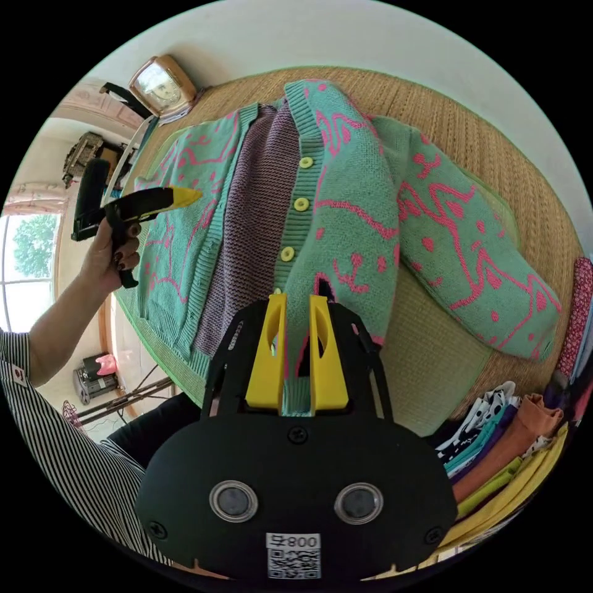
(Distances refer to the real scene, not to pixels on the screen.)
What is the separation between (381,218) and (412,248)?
69mm

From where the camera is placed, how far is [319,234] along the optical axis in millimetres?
182

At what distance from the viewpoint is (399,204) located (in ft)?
0.59

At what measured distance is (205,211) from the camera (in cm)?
27.2

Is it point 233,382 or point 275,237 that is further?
point 275,237

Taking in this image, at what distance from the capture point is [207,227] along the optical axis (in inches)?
10.81

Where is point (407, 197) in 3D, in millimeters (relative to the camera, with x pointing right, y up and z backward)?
(145, 139, -179)

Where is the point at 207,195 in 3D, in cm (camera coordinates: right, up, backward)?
(-17.7, 20.4, -26.9)

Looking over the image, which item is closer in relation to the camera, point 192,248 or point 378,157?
point 378,157

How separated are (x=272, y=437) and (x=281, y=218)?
0.865 ft

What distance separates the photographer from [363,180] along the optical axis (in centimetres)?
15.3

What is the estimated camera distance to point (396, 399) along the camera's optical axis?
213 mm

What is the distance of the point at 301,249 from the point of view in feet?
0.73

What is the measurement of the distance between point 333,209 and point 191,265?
0.26 meters

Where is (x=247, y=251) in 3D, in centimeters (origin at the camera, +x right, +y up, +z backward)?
(-7.6, 7.3, -24.1)

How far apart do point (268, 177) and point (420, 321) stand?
1.035ft

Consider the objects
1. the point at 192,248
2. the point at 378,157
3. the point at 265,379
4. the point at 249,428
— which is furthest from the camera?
the point at 192,248

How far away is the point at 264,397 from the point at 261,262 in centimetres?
22.4

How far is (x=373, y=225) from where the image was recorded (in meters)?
0.16

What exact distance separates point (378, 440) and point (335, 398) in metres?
0.02

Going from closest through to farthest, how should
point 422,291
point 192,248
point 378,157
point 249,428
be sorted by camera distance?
point 249,428
point 378,157
point 422,291
point 192,248

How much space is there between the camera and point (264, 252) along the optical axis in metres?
0.26

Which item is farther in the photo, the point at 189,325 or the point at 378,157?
the point at 189,325
